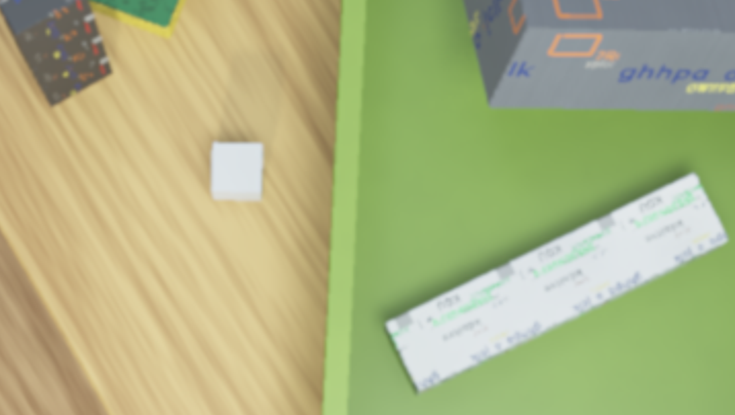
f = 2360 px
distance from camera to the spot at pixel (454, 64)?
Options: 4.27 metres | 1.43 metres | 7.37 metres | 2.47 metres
1.43 metres
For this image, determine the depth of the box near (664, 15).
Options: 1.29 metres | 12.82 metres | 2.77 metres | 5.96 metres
1.29 metres
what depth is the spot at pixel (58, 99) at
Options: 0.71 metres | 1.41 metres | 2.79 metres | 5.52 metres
1.41 metres
